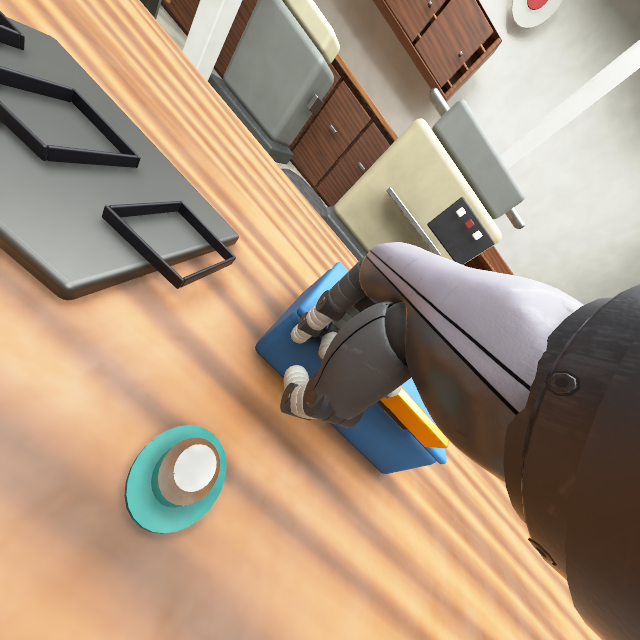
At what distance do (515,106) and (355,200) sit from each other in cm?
281.9

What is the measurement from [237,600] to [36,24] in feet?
1.772

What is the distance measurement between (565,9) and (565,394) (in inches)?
210.93

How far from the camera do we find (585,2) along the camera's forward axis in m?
2.704

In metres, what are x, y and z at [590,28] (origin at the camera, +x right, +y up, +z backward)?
(3.175, 3.422, -2.775)

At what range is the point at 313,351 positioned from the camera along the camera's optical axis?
0.199 m

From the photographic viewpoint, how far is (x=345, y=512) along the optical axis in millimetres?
203

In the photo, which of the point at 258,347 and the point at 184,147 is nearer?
the point at 258,347

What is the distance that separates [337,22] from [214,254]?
5.150 meters

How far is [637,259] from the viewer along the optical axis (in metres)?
3.613

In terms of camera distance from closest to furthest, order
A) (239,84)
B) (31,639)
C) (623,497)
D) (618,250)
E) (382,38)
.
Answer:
1. (623,497)
2. (31,639)
3. (239,84)
4. (382,38)
5. (618,250)

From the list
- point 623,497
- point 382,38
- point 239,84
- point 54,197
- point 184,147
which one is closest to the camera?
point 623,497

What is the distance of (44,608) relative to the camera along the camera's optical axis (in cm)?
9.0

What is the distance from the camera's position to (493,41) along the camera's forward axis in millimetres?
2818

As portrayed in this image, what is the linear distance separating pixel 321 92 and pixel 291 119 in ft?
1.558

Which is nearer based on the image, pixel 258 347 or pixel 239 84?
pixel 258 347

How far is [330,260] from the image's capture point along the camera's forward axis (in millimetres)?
487

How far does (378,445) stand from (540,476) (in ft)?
0.725

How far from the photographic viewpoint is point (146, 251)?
176 millimetres

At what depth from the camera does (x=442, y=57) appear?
288.7 centimetres

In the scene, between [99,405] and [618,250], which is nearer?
[99,405]

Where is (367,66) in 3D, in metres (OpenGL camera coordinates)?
(0.693, 3.701, -3.451)

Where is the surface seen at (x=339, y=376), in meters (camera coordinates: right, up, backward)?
(0.007, -0.021, -0.086)
